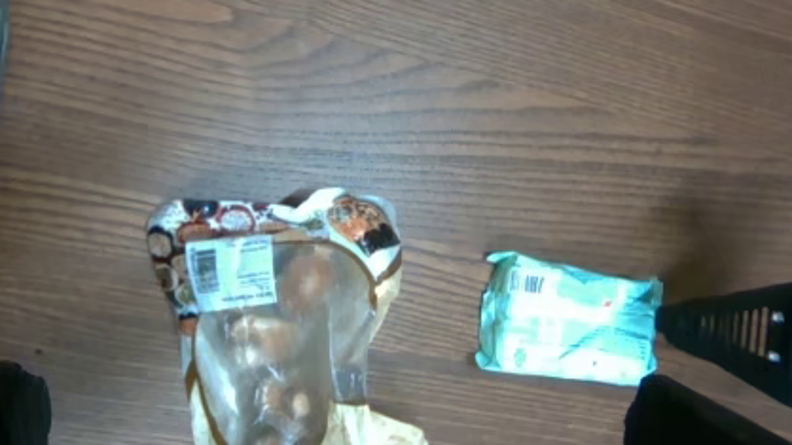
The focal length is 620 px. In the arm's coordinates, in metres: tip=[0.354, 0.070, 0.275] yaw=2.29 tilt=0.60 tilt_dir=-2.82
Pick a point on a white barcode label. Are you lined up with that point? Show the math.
White barcode label: pixel (230, 264)
Where the gripper would land if lowered vertically: (210, 285)
Offset right in the image ≈ 0.011 m
Offset up in the image ≈ 0.012 m
Image right, in the arm's axes = (cos(yaw), sin(yaw)) = (cos(2.29), sin(2.29)) = (-0.659, 0.752)
Image up, in the arm's axes = (-sin(yaw), cos(yaw)) = (-0.752, -0.659)
Move = offset right · image right + offset up · image up = 0.011 · (-0.659, 0.752) + 0.012 · (-0.752, -0.659) = (-0.016, 0.000) m
Goal = tip + move = (0.354, 0.070) + (-0.016, 0.000) = (0.338, 0.070) m
Distance to move = √((-0.016)² + 0.000²) = 0.016 m
Lined up (within 0.02 m)? 0.016 < 0.02, so yes
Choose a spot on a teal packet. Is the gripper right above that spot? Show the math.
Teal packet: pixel (567, 317)
Where the gripper would land if lowered vertically: (210, 285)
Offset right in the image ≈ 0.226 m
Offset up in the image ≈ -0.023 m
Image right, in the arm's axes = (cos(yaw), sin(yaw)) = (cos(2.29), sin(2.29)) = (-0.659, 0.752)
Image up, in the arm's axes = (-sin(yaw), cos(yaw)) = (-0.752, -0.659)
Move = offset right · image right + offset up · image up = 0.226 · (-0.659, 0.752) + (-0.023) · (-0.752, -0.659) = (-0.132, 0.185) m
Goal = tip + move = (0.354, 0.070) + (-0.132, 0.185) = (0.222, 0.255) m
Distance to move = √((-0.132)² + 0.185²) = 0.227 m
Lined up (within 0.02 m)? 0.227 ≥ 0.02, so no
